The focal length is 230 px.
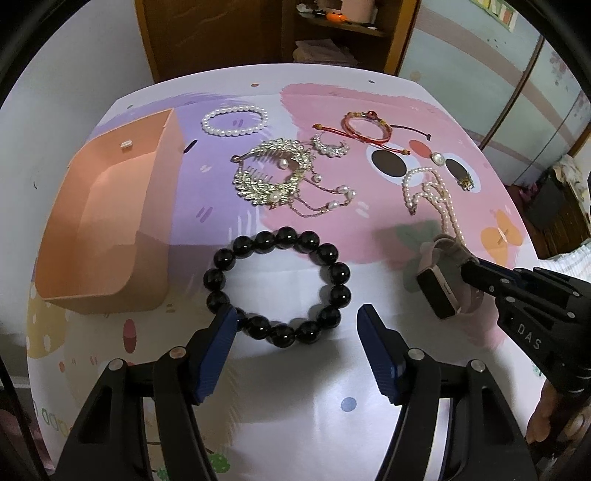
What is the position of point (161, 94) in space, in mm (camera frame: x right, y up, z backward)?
(-225, 266, -270)

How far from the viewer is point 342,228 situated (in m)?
0.17

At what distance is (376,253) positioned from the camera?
16.7 centimetres

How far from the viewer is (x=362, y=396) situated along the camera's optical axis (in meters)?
0.12

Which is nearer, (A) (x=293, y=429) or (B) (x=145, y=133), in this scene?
(A) (x=293, y=429)

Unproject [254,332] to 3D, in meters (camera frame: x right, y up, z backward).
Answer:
(-0.024, -0.050, -0.132)

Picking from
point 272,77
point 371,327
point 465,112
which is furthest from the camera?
point 465,112

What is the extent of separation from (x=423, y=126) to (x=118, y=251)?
1.333ft

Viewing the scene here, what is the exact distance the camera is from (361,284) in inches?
6.14

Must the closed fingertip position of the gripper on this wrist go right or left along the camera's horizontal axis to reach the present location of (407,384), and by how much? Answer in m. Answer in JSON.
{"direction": "right", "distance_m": 0.038}

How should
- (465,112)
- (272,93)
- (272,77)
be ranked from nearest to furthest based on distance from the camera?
(272,93) < (272,77) < (465,112)

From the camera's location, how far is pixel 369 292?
15.4 cm

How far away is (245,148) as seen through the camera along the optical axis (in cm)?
20.7

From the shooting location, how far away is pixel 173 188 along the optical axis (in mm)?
177

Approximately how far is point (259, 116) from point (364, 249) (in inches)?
7.70

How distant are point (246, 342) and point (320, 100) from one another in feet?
0.98

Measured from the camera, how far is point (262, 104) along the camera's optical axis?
0.25m

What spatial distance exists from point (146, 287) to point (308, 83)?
0.35 m

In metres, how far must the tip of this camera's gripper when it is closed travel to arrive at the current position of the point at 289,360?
0.03

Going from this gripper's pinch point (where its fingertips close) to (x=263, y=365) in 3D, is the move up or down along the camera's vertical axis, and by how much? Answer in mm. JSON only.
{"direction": "down", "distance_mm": 37}

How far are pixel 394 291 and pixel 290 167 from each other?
13.6 centimetres

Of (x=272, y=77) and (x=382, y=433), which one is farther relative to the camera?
(x=272, y=77)

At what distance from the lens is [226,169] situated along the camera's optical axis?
0.638 ft

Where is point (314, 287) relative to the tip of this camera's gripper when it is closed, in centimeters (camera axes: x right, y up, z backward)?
(1.4, 1.0, -2.3)

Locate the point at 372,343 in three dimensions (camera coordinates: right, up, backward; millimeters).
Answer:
(34, -40, -90)

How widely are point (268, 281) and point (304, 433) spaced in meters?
0.11

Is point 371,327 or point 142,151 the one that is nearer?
point 371,327
